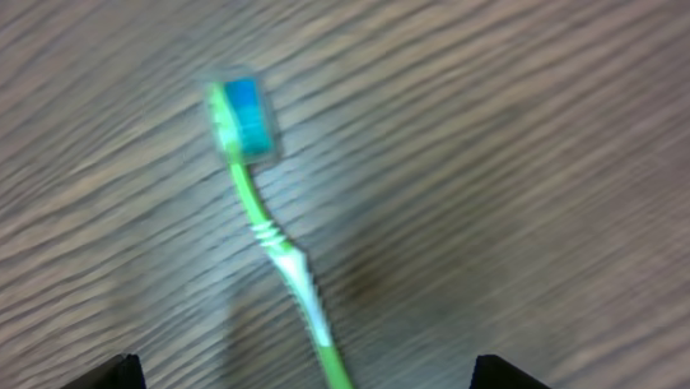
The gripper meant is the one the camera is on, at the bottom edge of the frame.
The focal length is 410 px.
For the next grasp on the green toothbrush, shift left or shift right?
Left.
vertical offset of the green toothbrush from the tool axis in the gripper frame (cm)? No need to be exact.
4 cm up.
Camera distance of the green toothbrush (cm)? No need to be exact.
15 cm.
